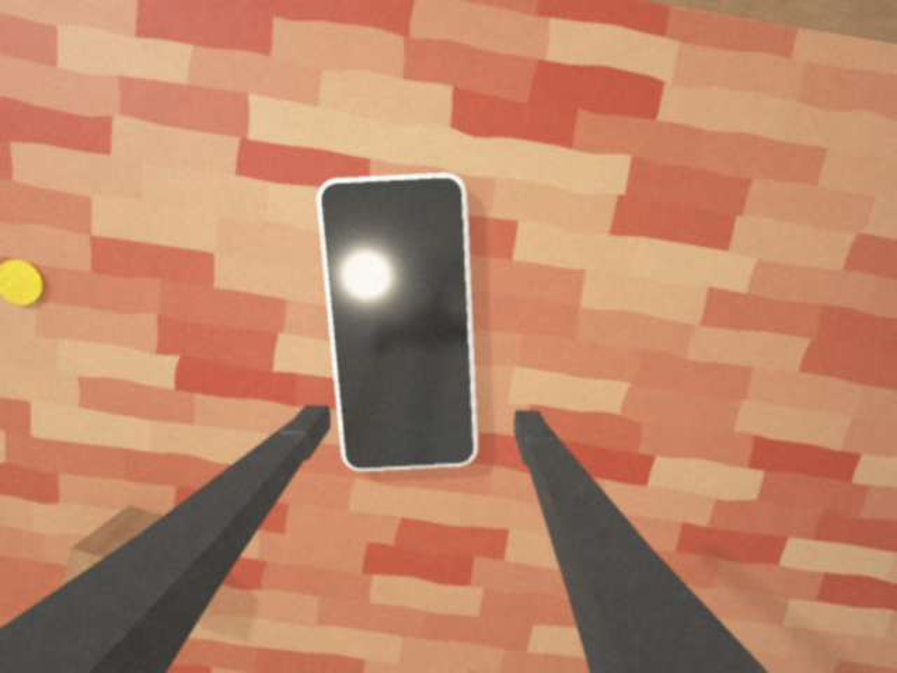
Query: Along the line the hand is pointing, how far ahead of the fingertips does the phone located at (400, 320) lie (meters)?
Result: Roughly 0.064 m.
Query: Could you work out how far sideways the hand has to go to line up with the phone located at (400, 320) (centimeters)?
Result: Around 1.5 cm to the left.
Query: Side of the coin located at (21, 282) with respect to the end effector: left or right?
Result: Should be left.
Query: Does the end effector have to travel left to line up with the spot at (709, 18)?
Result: no
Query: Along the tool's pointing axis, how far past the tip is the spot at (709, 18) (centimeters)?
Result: 8.5 cm more.
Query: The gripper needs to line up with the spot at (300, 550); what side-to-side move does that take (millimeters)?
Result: 72 mm to the left, approximately.
